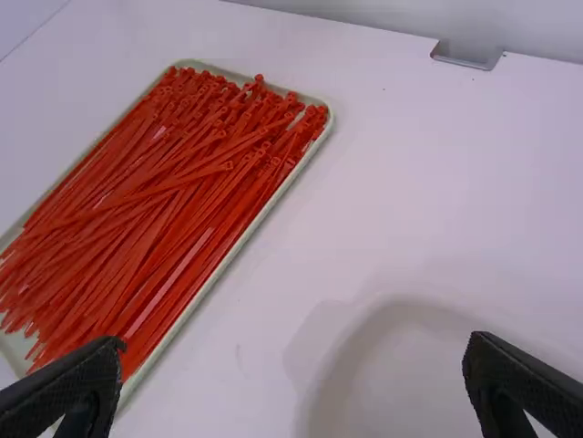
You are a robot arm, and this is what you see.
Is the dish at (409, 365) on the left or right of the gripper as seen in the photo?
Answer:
Right.
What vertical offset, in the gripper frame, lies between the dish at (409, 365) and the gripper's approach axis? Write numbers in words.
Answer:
Down by one hundred twenty-one millimetres.
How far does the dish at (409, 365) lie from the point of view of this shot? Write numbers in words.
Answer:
Two hundred forty-three millimetres.
